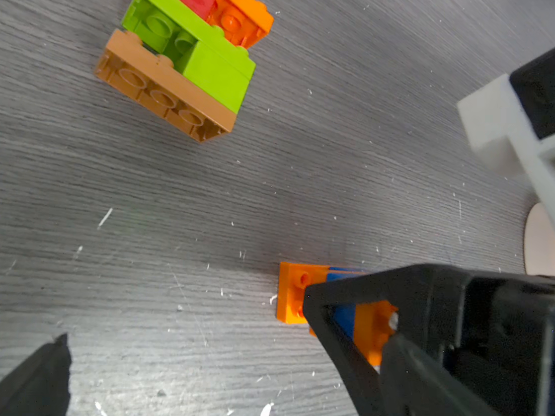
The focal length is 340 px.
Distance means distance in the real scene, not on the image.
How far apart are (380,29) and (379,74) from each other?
0.038 m

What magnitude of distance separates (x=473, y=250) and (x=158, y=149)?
32.8 centimetres

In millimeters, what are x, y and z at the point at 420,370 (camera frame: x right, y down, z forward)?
(31, 34, 87)

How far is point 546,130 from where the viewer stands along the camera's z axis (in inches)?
5.13

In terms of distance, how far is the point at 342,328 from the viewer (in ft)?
0.543

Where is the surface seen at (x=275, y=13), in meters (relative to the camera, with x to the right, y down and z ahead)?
(-0.002, -0.122, 0.217)

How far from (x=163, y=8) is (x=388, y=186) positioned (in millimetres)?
214

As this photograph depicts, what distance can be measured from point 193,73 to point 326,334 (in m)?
0.125

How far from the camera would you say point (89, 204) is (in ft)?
0.465

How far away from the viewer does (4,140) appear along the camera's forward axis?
0.119m

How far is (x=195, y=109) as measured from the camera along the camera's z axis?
144 millimetres

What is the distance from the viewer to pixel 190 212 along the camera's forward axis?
0.175 metres

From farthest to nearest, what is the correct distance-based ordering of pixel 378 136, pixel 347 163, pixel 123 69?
pixel 378 136, pixel 347 163, pixel 123 69

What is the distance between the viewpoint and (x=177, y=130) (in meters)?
0.170

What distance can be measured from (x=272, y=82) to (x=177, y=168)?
0.086 metres

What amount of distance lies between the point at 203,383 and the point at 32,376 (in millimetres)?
112

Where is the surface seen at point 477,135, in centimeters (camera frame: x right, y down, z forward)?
(7.5, -2.7, 14.4)

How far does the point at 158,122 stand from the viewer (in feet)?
0.537

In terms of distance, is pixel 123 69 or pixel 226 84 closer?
pixel 123 69

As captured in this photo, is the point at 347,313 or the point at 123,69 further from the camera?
the point at 347,313

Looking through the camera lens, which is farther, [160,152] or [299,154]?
[299,154]

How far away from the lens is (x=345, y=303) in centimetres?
15.1

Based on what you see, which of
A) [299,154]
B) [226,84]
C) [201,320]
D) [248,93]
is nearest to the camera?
[226,84]
